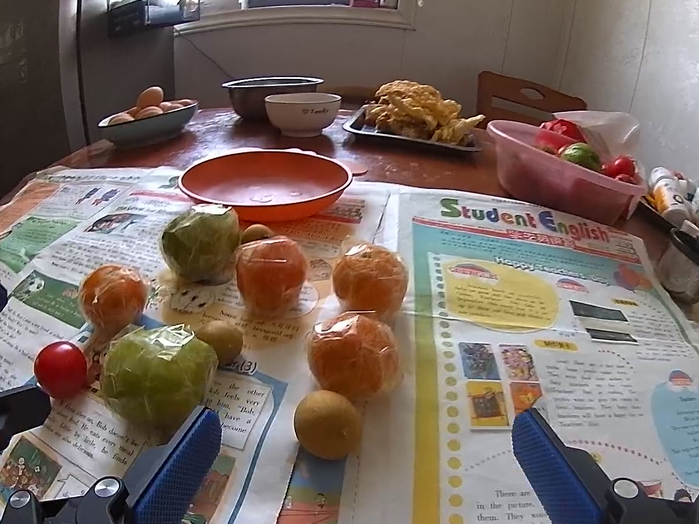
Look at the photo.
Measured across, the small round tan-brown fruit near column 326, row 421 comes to 2.6 centimeters.
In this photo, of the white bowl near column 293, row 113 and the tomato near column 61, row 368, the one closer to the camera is the tomato.
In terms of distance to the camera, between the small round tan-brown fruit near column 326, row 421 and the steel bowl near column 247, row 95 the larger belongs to the steel bowl.
